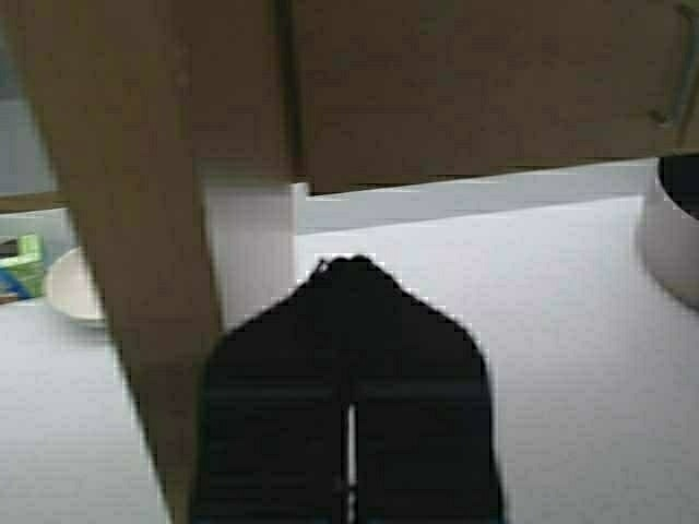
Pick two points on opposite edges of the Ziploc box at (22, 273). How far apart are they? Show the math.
Actual size ~ 8.1 cm
Endpoints: (22, 236), (22, 299)
Apparent size = 299 - 236 = 63 px
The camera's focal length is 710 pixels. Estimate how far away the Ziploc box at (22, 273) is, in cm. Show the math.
Depth = focal length * actual size / apparent size = 710 * 8.1 / 63 = 91.3 cm
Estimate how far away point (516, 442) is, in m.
0.79
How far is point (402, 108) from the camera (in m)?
0.57
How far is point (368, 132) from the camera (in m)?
0.57
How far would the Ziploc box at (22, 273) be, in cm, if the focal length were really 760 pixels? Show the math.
Depth = focal length * actual size / apparent size = 760 * 8.1 / 63 = 97.7 cm
